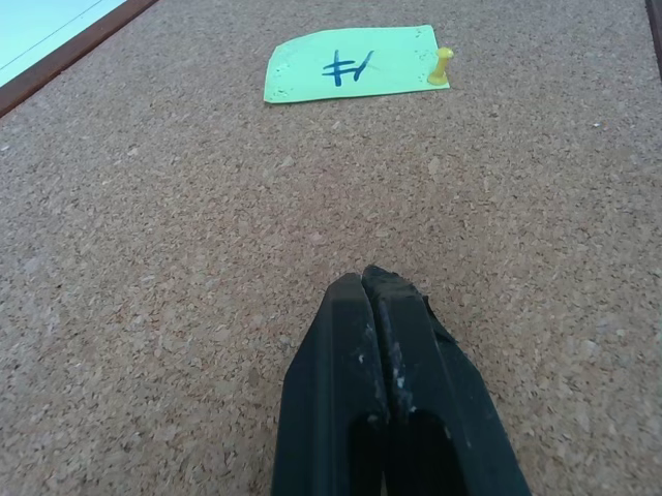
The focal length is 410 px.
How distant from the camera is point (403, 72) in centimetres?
16.6

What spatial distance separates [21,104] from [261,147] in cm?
12.8

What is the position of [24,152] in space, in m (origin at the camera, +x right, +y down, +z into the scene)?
(-0.122, -0.040, 0.159)

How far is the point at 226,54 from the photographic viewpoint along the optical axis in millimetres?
191

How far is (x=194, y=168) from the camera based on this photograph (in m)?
0.14

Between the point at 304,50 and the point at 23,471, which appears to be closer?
the point at 23,471

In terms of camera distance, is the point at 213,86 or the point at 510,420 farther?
the point at 213,86

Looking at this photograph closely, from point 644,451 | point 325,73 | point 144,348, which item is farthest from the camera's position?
point 325,73

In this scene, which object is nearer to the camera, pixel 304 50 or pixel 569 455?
pixel 569 455

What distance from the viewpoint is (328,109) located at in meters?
0.15

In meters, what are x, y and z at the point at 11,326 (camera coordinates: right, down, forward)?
(-0.087, 0.020, 0.109)

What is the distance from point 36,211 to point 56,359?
6.2 centimetres

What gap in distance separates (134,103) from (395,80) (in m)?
0.11

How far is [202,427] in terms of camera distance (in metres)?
0.09

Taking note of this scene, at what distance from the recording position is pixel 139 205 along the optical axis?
5.22 inches

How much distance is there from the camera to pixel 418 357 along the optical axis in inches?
2.53

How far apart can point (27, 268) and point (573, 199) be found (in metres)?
0.16

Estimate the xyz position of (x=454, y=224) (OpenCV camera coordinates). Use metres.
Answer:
(0.035, -0.008, 0.116)

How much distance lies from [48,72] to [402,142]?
18.3 cm

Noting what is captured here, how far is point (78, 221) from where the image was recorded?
0.13 metres

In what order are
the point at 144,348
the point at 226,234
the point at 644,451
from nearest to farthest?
the point at 644,451, the point at 144,348, the point at 226,234

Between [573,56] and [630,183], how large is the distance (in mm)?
73

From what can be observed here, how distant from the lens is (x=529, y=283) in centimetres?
10.3
